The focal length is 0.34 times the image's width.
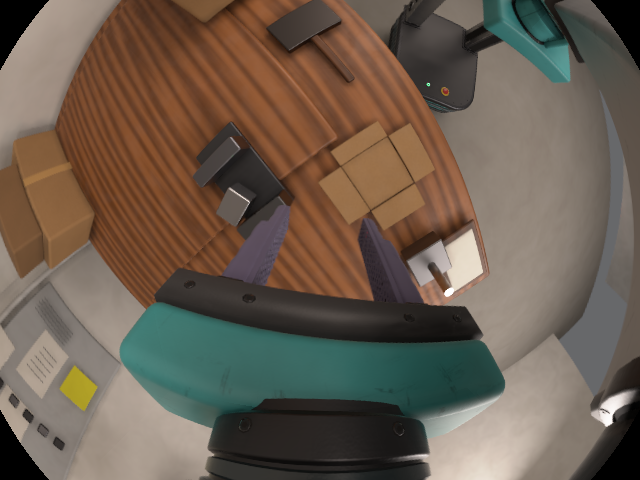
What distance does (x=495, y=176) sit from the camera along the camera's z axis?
47.41 inches

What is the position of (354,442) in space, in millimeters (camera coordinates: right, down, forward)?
(6, 37, 27)

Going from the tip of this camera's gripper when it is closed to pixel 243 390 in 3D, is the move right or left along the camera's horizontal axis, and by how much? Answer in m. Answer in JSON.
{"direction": "left", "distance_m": 0.023}

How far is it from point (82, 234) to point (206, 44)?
898mm

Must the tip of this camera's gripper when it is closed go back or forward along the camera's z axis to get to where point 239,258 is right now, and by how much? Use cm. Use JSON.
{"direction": "back", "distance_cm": 9.8}

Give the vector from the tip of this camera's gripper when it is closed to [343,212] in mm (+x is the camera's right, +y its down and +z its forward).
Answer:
(56, -55, 354)

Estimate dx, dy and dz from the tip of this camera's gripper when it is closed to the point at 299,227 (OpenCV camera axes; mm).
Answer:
(-61, -18, 387)

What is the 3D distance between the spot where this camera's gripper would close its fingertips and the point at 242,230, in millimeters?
342

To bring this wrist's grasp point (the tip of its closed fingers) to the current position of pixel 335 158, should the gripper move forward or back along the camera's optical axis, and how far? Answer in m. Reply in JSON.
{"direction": "forward", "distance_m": 0.293}

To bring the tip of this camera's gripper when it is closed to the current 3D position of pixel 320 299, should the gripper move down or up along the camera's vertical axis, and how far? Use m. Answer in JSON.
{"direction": "down", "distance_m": 0.037}

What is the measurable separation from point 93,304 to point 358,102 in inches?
97.28

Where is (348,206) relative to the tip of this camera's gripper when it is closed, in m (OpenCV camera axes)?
(0.069, -0.070, 0.346)

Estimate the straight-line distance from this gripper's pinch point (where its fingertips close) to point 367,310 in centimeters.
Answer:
14.0

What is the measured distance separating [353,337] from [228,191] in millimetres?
476

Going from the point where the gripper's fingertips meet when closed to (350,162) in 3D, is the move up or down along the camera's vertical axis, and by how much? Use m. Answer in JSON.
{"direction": "up", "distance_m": 0.173}

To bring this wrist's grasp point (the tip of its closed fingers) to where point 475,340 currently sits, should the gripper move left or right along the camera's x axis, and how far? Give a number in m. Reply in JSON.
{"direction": "right", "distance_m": 0.056}

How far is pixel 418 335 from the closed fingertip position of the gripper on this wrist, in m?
0.15

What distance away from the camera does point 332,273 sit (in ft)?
2.16

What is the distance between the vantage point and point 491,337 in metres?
2.04

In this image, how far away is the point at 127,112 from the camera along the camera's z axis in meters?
0.41
